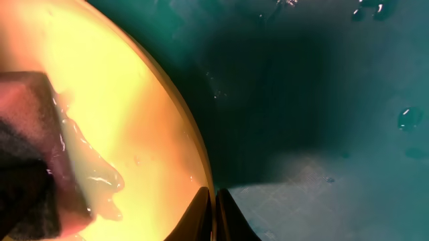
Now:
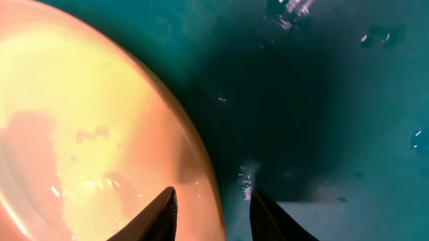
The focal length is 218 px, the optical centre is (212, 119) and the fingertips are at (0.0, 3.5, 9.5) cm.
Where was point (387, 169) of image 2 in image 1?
[374, 149]
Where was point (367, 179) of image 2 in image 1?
[354, 159]
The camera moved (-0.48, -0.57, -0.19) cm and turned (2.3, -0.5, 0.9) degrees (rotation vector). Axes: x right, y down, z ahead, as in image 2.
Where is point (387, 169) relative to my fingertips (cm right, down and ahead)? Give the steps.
Same point in image 1: (374, 149)
Lens distortion: small, but the point shifts too little to triangulate reliably
Estimated depth ≈ 8.3 cm
Right of the camera = (x − centre x) × depth / focal length = (387 − 212) × 8.3 / 218 = 6.7 cm
Down from the camera = (y − centre y) × depth / focal length = (169 − 119) × 8.3 / 218 = 1.9 cm
From the fingertips = (right, down, depth) − fingertips = (6.7, 1.9, 8.3) − (0.0, 3.5, 9.5) = (6.7, -1.6, -1.2) cm
If I closed now, would that point be between the fingertips? no
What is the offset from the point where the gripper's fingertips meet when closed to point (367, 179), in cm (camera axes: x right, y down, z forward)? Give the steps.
Same point in image 1: (354, 159)
Lens distortion: small
With the camera's turn undone = (354, 159) rotated by (-2.3, 0.5, -0.9) degrees = (359, 166)
Disparity in y = 166 − 179 = -13 px
Pixels from centre = 166 − 119 = 47 px
Depth = (focal length × move down − pixels from centre × move ahead) / disparity = (218 × (-0.57) − 47 × (-0.19)) / (-13) = (-124.26 − (-8.93)) / (-13) = -115.33 / (-13) = 8.9 cm
Right of the camera = (x − centre x) × depth / focal length = (367 − 212) × 8.9 / 218 = 6.3 cm
Down from the camera = (y − centre y) × depth / focal length = (179 − 119) × 8.9 / 218 = 2.4 cm
From the fingertips = (right, down, depth) − fingertips = (6.3, 2.4, 8.9) − (0.0, 3.5, 9.5) = (6.3, -1.1, -0.6) cm
If I closed now, would that point be between the fingertips? no
